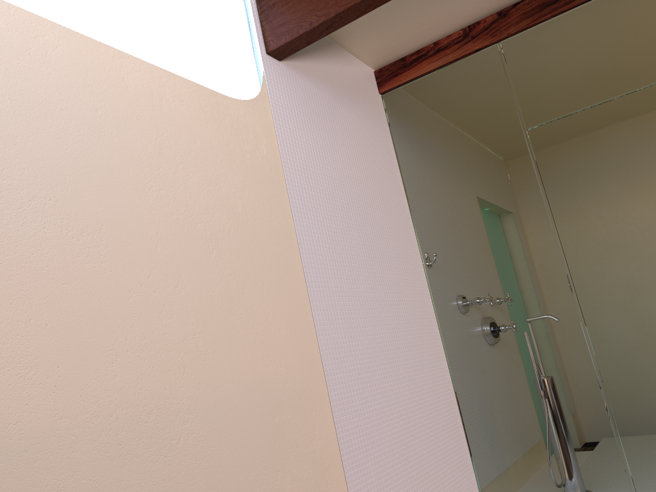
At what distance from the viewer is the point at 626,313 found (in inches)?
94.7

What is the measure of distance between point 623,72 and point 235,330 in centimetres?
206

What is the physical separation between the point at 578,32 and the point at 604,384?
1.60 meters

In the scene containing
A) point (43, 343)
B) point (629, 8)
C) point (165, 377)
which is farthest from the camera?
point (629, 8)

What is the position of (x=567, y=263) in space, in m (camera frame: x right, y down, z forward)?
(1.08, -0.02, 2.55)

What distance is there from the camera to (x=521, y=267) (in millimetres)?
2659

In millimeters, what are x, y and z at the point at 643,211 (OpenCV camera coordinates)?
(1331, -240, 2394)

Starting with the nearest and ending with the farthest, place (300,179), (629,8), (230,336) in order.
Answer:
(230,336)
(300,179)
(629,8)

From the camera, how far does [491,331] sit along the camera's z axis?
2724 millimetres

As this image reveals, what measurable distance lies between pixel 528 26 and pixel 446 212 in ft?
3.16

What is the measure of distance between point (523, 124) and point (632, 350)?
98.6 inches

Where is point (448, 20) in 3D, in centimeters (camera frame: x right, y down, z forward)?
(60, -125, 286)

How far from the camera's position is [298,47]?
2.27m

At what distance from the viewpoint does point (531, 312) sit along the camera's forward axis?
8.60 ft

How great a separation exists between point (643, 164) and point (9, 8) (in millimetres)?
2357

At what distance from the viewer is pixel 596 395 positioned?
2.46 metres

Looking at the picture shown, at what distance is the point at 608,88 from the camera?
8.26 feet

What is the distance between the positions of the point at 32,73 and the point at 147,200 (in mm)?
396

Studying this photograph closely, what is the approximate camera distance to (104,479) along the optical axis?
122 centimetres

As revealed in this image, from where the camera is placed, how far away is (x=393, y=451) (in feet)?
7.22

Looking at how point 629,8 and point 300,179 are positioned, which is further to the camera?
point 629,8

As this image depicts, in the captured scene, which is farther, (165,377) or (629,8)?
(629,8)

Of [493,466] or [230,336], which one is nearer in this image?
[230,336]
